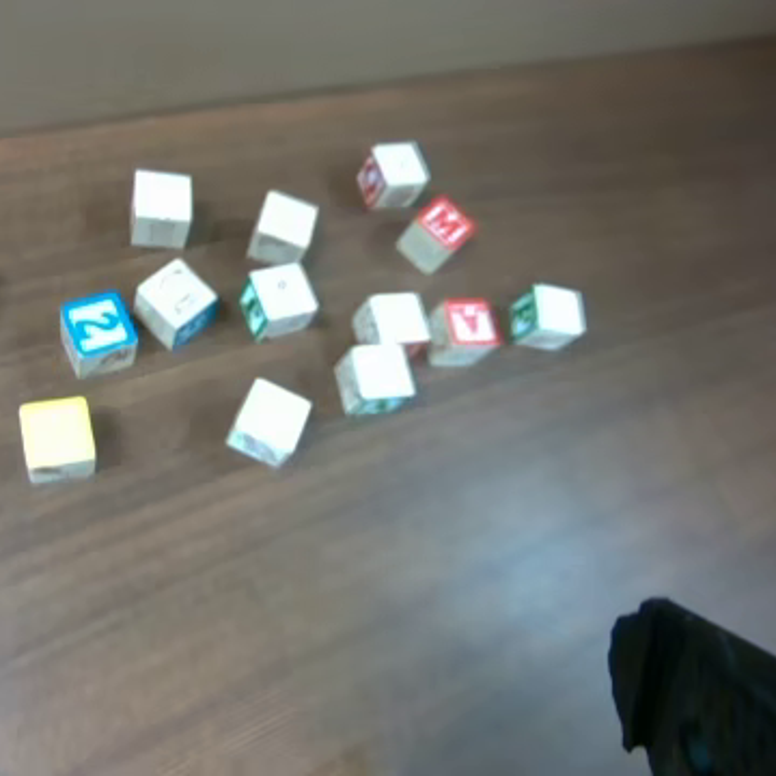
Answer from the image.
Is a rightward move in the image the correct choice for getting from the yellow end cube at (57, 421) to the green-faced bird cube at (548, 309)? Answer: Yes
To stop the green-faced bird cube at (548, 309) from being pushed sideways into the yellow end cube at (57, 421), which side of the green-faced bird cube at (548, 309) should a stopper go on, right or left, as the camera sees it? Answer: Left
